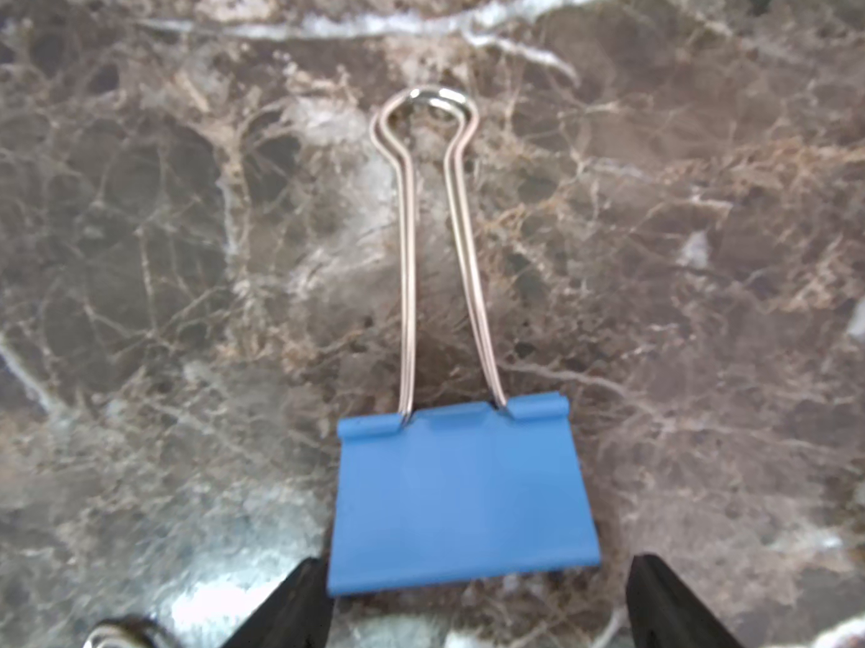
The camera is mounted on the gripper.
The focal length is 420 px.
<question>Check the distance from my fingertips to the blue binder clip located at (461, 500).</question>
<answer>Approx. 25 millimetres.</answer>
